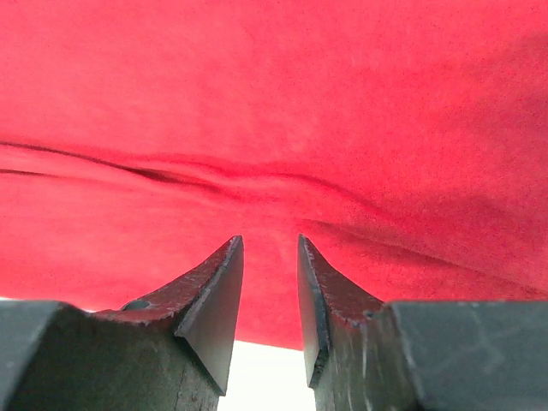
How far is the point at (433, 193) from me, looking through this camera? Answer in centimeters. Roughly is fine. That's 17 centimeters.
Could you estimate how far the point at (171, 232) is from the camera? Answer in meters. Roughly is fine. The depth is 0.22 meters.
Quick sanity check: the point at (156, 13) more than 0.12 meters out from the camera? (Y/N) Y
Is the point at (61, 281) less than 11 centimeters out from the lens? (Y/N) N
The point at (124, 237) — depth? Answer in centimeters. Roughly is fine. 23 centimeters from the camera.
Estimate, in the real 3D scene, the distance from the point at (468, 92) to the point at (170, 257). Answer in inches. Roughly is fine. Straight line: 8 inches.
